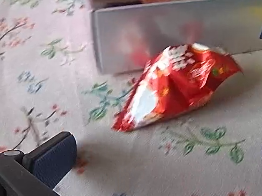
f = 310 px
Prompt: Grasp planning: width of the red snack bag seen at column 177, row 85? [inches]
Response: 1.3 inches.

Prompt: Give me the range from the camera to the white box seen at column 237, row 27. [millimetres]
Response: 194 millimetres.

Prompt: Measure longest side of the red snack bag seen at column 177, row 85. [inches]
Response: 2.7 inches.

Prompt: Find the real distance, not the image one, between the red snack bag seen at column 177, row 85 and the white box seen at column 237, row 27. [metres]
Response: 0.065 metres.

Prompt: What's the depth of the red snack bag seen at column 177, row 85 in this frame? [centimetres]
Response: 15.5 centimetres.

